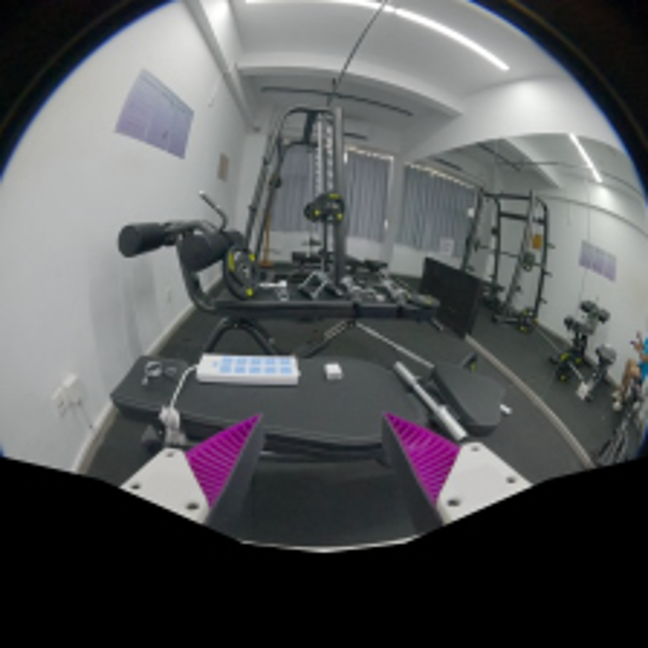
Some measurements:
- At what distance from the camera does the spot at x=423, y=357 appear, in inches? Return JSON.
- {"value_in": 81.4}
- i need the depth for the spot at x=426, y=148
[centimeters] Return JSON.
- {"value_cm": 296.0}
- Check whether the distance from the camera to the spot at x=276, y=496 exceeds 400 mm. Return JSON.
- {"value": true}
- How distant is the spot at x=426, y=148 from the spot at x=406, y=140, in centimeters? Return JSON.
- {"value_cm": 89.0}
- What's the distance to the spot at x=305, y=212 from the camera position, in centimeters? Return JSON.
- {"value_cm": 361.3}
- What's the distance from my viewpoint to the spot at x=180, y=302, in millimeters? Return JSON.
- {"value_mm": 2042}
